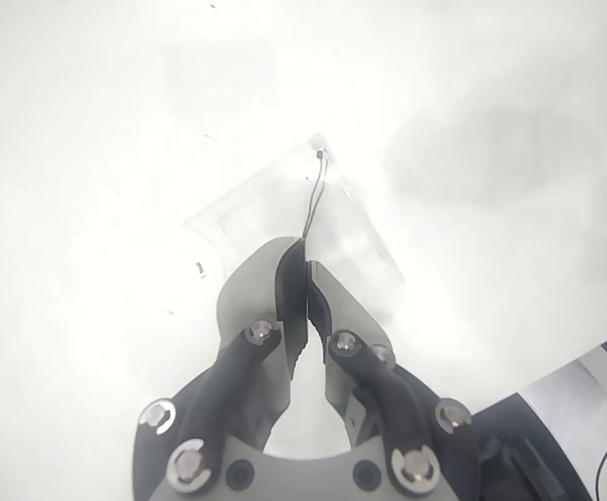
Operator: So how far away from us is the spot at pixel (365, 192) in this picture?
A: 19.7 cm B: 86.5 cm C: 181.4 cm D: 41.2 cm
Robot: A
Operator: what is distance of the spot at pixel (15, 355) to the camera
A: 11.2 cm B: 16.9 cm C: 7.5 cm D: 25.4 cm
Robot: D
Operator: How far would I have to move to get from the spot at pixel (604, 485) to the spot at pixel (450, 315) in a straight line?
A: 132.7 cm B: 230.3 cm C: 399.6 cm D: 76.5 cm
Robot: D
Operator: Which sits in front relative to the camera, the spot at pixel (364, 13) or the spot at pixel (95, 189)?
A: the spot at pixel (95, 189) B: the spot at pixel (364, 13)
Robot: B
Operator: i need the depth for the spot at pixel (455, 289)
A: 19.9 cm B: 35.9 cm C: 64.5 cm
Robot: A
Operator: please estimate depth for the spot at pixel (450, 315)
A: 9.3 cm B: 20.3 cm
Robot: B
Operator: Give me the range from the camera to the spot at pixel (604, 485).
A: 52.5 cm B: 27.8 cm
Robot: A
Operator: how far between the spot at pixel (455, 289) and the spot at pixel (95, 189)
A: 55.5 cm B: 26.6 cm
Robot: B
